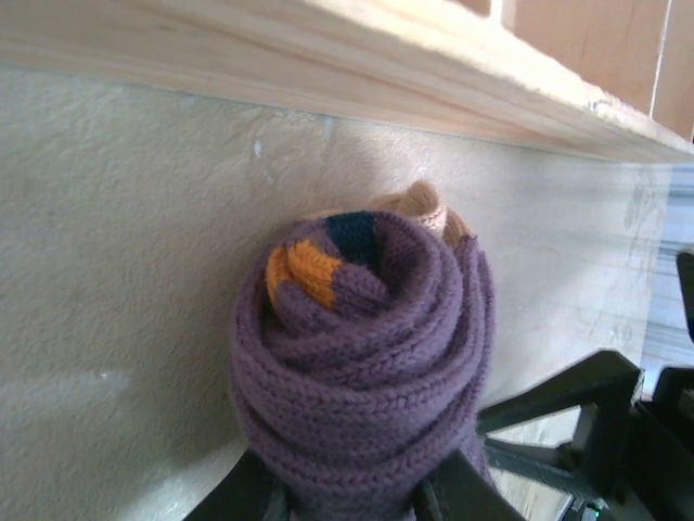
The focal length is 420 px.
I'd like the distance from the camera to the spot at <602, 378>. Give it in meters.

Around 0.149m.

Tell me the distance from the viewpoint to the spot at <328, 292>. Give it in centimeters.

About 7.1cm.

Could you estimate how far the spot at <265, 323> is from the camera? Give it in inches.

Roughly 2.9in.

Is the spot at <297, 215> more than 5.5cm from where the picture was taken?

yes

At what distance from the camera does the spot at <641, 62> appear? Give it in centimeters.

Close to 12.7cm.

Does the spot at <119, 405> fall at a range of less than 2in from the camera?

no

